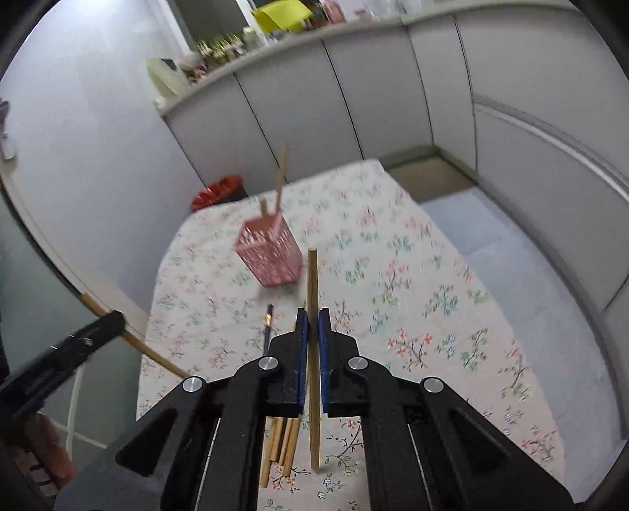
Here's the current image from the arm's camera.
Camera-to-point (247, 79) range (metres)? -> About 0.792 m.
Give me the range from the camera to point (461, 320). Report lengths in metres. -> It's about 0.247 m away.
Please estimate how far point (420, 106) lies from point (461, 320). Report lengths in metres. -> About 1.089 m apart.
